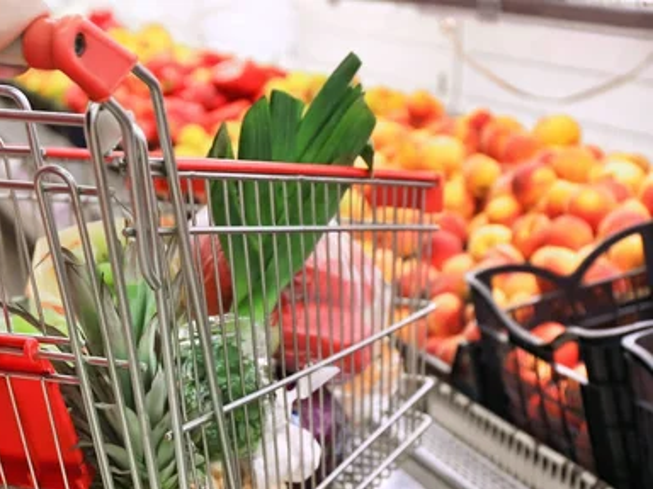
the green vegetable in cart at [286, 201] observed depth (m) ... 1.466
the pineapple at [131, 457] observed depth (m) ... 1.341
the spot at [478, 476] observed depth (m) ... 2.049
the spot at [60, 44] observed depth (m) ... 1.157
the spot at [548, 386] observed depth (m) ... 1.918
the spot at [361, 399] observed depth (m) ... 1.713
